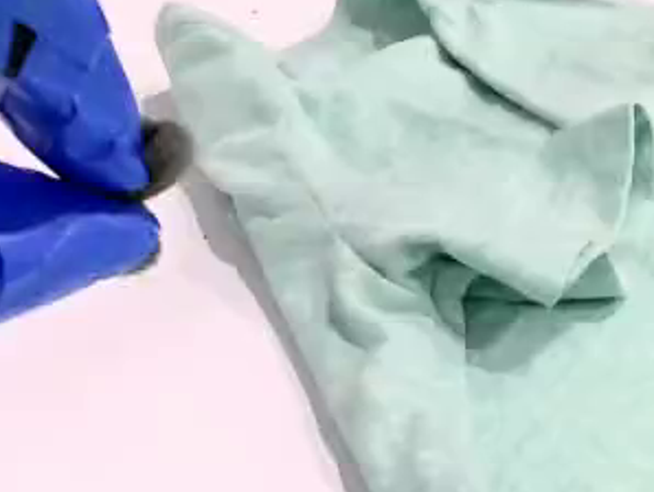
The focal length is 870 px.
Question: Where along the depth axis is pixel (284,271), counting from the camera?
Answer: Pixel (284,271) sits about 21 cm away.

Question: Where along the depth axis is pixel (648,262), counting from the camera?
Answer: Pixel (648,262) sits about 21 cm away.

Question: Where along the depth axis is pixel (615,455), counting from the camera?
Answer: Pixel (615,455) sits about 17 cm away.

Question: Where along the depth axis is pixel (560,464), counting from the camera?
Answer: Pixel (560,464) sits about 17 cm away.

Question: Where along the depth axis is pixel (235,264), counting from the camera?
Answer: Pixel (235,264) sits about 23 cm away.

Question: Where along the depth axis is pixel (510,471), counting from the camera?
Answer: Pixel (510,471) sits about 17 cm away.

